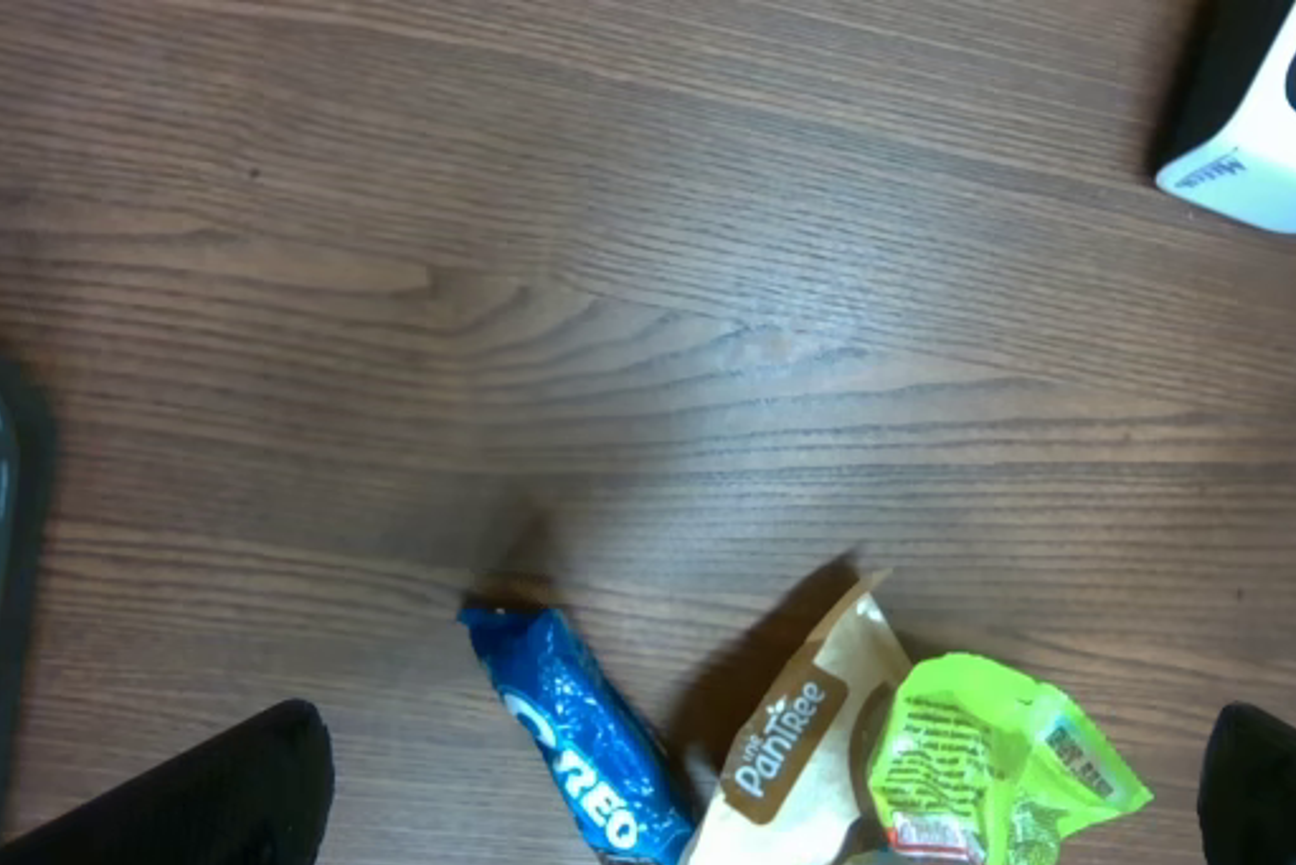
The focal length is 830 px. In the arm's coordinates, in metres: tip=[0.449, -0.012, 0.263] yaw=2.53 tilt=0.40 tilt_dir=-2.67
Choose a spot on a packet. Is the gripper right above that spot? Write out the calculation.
Packet: at (602, 752)
Going straight down, the gripper lands at: (632, 473)
Gap right in the picture: about -0.015 m
Gap up in the picture: about -0.107 m
Picture right, in the arm's axes = (cos(yaw), sin(yaw)) = (cos(2.53), sin(2.53)) = (-0.819, 0.574)
Picture up, in the arm's axes = (-sin(yaw), cos(yaw)) = (-0.574, -0.819)
Move = gap right * picture right + gap up * picture up = -0.015 * (-0.819, 0.574) + (-0.107) * (-0.574, -0.819) = (0.074, 0.079) m
New position = tip + move = (0.449, -0.012) + (0.074, 0.079) = (0.523, 0.067) m
Length of the move = sqrt(0.074^2 + 0.079^2) = 0.108 m
Lined up (within 0.02 m)? 0.108 >= 0.02, so no
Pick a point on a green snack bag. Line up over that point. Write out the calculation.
Green snack bag: at (995, 764)
Going straight down, the gripper lands at: (632, 473)
Gap right in the picture: about 0.131 m
Gap up in the picture: about -0.103 m
Picture right, in the arm's axes = (cos(yaw), sin(yaw)) = (cos(2.53), sin(2.53)) = (-0.819, 0.574)
Picture up, in the arm's axes = (-sin(yaw), cos(yaw)) = (-0.574, -0.819)
Move = gap right * picture right + gap up * picture up = 0.131 * (-0.819, 0.574) + (-0.103) * (-0.574, -0.819) = (-0.048, 0.160) m
New position = tip + move = (0.449, -0.012) + (-0.048, 0.160) = (0.401, 0.148) m
Length of the move = sqrt((-0.048)^2 + 0.160^2) = 0.167 m
Lined up already (within 0.02 m)? 0.167 >= 0.02, so no
